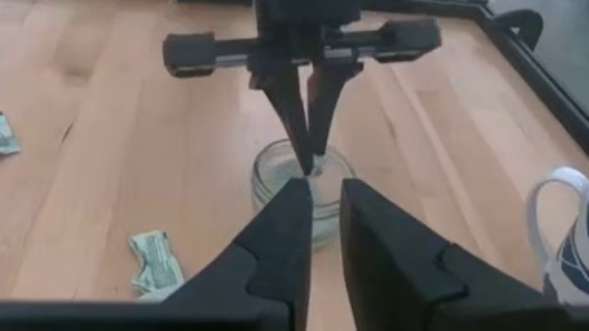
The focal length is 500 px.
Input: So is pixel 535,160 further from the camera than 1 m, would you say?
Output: no
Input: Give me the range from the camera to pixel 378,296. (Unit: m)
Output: approx. 0.083 m
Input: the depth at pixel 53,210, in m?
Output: approx. 0.352 m
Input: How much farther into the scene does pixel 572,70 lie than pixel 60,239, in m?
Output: approx. 2.357 m
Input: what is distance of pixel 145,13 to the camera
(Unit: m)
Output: approx. 0.590 m
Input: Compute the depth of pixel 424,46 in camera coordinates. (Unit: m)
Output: approx. 0.336 m
